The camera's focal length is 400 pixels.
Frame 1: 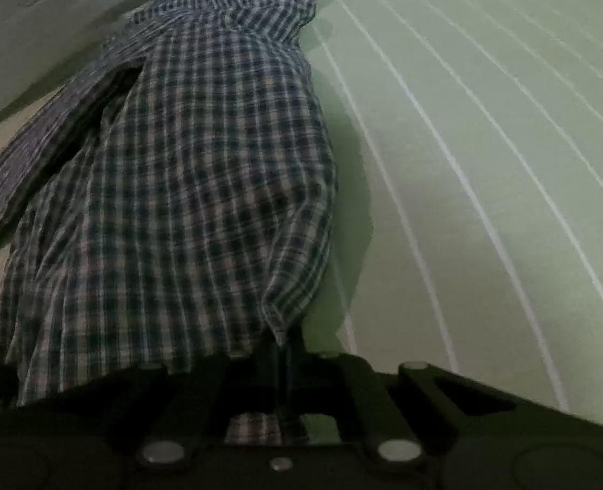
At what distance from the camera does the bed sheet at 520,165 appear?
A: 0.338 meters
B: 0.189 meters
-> B
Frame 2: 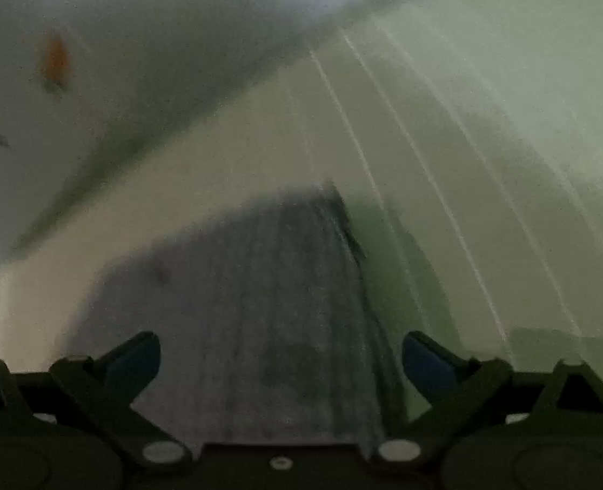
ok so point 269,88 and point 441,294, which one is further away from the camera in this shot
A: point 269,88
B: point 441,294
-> A
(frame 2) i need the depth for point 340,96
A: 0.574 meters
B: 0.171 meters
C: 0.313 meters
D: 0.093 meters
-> C
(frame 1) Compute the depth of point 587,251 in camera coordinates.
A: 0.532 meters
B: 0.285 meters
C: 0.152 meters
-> C
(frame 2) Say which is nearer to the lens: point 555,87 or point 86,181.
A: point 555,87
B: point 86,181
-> A
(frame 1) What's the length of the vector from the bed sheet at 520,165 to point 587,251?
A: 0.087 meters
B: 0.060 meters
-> B
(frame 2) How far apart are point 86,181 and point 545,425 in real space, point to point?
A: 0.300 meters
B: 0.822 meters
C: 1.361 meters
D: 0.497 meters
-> D
